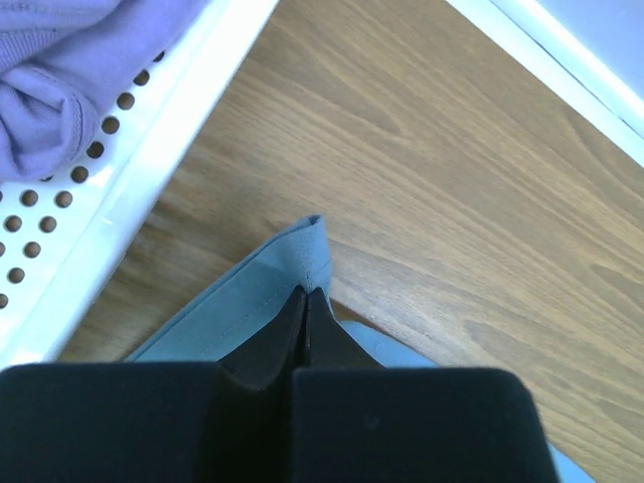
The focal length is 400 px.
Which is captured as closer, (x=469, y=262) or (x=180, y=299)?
(x=180, y=299)

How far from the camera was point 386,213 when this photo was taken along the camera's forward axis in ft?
0.660

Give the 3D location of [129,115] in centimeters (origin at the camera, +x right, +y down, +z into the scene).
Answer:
(-8.2, -5.5, 16.3)

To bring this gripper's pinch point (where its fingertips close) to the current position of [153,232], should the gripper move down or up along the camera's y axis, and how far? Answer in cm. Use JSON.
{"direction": "up", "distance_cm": 2.5}

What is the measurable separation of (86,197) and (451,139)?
0.576 ft

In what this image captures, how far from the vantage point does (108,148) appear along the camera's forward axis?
162 mm

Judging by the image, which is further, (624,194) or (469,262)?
(624,194)

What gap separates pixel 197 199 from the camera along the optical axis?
17.8cm

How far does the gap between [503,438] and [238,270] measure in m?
0.161

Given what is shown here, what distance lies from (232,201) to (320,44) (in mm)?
86

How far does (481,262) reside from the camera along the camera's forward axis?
0.713 ft

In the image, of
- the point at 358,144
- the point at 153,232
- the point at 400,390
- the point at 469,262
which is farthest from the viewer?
the point at 469,262

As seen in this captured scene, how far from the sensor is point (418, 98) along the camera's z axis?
0.201m

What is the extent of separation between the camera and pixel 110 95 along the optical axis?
15.5cm

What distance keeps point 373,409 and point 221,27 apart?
0.092 m

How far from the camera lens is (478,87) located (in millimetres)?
209

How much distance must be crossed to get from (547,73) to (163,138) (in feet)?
0.722

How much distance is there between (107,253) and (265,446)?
2.31 inches

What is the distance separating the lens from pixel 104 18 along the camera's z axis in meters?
0.142

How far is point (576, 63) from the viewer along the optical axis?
22.2 centimetres

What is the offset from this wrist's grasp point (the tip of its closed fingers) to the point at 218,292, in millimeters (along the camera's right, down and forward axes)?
(-42, 2, 30)

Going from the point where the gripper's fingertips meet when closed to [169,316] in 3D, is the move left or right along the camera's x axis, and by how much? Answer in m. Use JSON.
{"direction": "left", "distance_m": 0.064}

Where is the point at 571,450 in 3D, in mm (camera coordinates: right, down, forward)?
(154, 128, 244)

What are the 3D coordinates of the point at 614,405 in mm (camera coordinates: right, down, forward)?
(186, 102, 251)

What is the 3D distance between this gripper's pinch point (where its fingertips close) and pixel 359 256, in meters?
0.057

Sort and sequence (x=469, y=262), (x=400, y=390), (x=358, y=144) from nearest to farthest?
(x=400, y=390) → (x=358, y=144) → (x=469, y=262)
